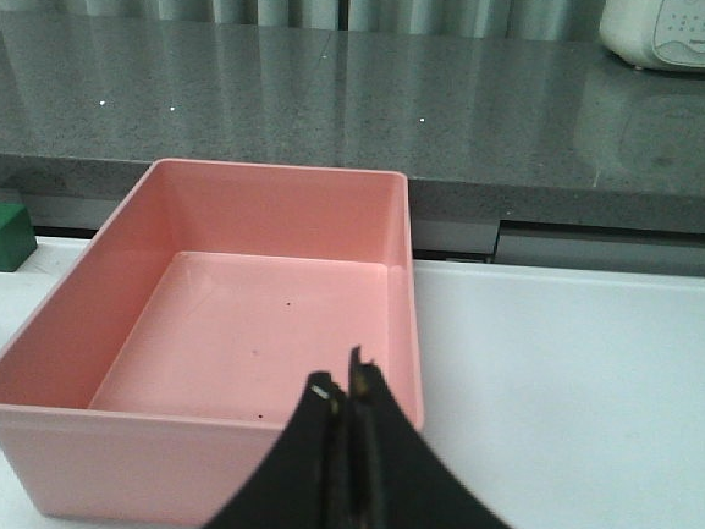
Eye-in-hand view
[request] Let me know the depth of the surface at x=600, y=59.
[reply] Depth: 38.7 inches.
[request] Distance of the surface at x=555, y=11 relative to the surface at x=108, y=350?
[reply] Somewhere around 37.9 inches.
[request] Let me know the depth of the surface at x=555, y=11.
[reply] About 42.1 inches.
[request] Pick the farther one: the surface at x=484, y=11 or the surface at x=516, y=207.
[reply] That would be the surface at x=484, y=11.
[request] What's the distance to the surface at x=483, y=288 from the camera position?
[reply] Somewhere near 23.1 inches.
